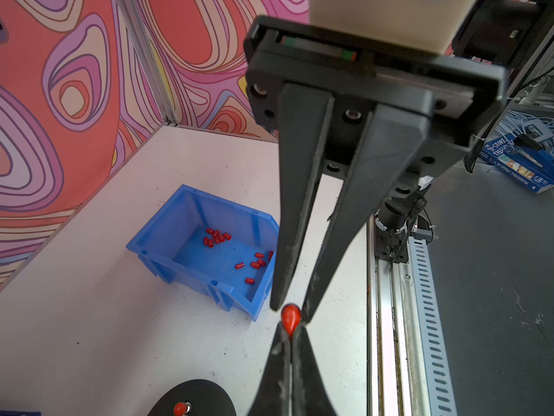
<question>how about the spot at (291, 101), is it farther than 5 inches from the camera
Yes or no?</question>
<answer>No.</answer>
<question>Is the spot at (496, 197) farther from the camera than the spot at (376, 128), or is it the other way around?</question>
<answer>The spot at (496, 197).</answer>
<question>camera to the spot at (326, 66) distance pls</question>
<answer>~3.3 inches.</answer>
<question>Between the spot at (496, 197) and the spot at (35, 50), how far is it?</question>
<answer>~44.9 inches.</answer>
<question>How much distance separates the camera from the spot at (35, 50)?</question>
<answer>~19.9 inches.</answer>
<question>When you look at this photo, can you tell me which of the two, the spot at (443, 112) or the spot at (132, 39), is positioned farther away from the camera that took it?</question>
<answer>The spot at (132, 39).</answer>
